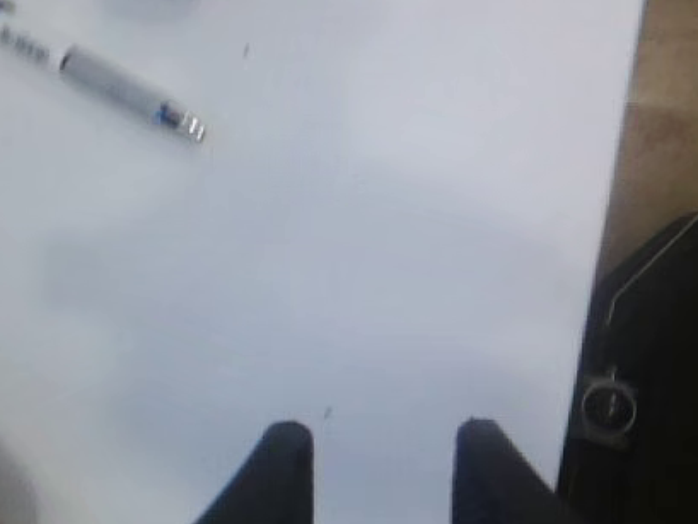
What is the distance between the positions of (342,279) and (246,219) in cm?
3.8

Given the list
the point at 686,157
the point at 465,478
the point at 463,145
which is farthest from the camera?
the point at 686,157

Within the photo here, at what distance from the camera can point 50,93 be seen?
0.298 metres

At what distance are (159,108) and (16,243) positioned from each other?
6.5 cm

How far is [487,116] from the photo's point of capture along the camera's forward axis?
0.282 metres

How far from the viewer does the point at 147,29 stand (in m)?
0.303

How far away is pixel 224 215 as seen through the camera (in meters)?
0.279

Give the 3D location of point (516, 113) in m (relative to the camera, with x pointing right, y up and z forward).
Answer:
(0.056, 0.050, 0.281)

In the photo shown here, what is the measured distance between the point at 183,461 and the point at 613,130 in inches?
6.84

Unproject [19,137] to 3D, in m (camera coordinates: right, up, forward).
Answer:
(-0.114, 0.043, 0.294)

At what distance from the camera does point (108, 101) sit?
295 millimetres

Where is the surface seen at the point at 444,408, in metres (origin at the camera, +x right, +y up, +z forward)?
(0.029, -0.045, 0.254)

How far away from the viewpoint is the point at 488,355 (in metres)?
0.257

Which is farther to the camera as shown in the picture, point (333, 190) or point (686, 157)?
point (686, 157)

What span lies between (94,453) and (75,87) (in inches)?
5.00

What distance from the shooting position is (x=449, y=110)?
284mm

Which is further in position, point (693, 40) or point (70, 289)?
point (693, 40)

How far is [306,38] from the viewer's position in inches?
11.69

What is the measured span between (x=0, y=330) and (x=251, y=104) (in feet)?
0.362

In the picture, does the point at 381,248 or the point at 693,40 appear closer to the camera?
the point at 381,248

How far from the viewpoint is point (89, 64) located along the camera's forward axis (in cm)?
28.9

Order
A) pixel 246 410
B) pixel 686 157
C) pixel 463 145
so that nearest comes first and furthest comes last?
pixel 246 410 < pixel 463 145 < pixel 686 157

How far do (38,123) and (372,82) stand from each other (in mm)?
117
